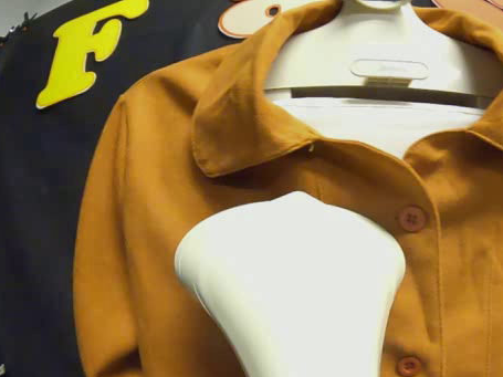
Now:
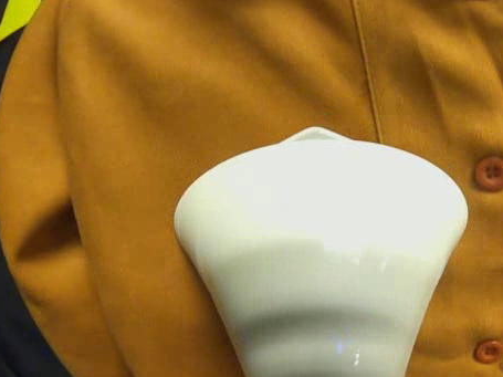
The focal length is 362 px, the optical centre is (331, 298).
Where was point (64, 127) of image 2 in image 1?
[136, 301]
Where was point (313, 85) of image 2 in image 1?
hidden
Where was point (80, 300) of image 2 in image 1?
out of view
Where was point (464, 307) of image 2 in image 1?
out of view
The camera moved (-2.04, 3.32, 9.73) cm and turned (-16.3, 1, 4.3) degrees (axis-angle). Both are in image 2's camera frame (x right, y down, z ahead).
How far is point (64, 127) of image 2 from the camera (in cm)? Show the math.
Match in image 1: (136, 301)
Lens distortion: too large to triangulate
Estimated depth ≈ 10.0 cm
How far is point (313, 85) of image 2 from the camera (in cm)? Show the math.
Match in image 1: hidden, so can't triangulate
Estimated depth ≈ 10.5 cm
